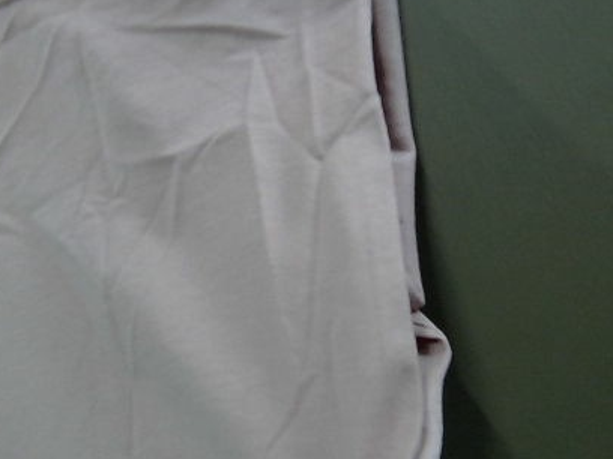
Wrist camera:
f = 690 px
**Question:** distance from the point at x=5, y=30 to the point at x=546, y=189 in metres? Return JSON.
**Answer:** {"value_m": 0.219}

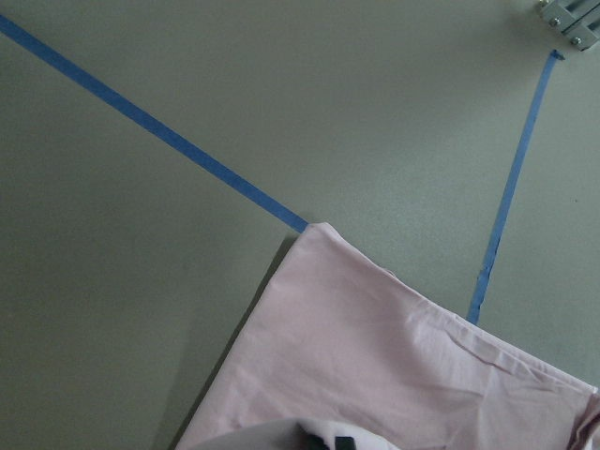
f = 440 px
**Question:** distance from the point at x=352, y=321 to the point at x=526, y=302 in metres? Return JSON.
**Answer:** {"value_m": 0.161}

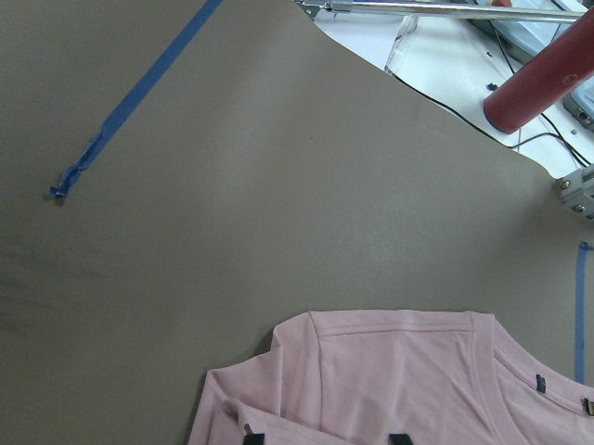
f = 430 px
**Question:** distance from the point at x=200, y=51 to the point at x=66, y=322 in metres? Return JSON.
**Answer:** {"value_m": 0.217}

